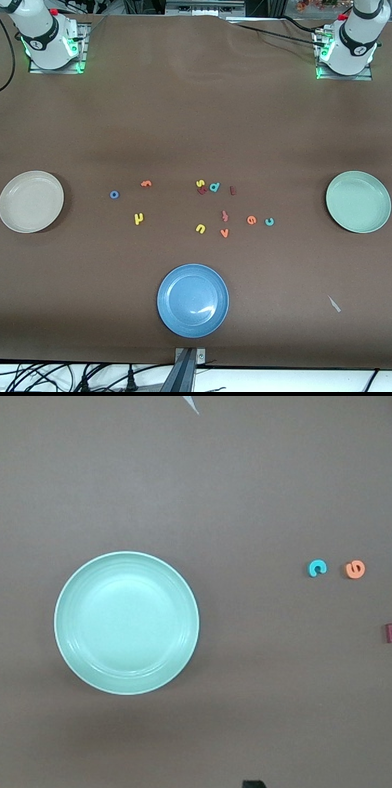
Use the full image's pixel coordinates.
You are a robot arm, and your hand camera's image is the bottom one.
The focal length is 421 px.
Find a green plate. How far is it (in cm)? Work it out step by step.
Pixel: (127, 622)
Edge pixels: (54, 622), (199, 622)
Size in the image = 199 - 54 = 145 px
Actual size ~ 19.8 cm
Depth = focal length * actual size / size in the image = 421 * 19.8 / 145 = 57.5 cm
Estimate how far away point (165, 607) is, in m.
0.588
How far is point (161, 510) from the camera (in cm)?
57.4
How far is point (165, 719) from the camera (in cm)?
61.8
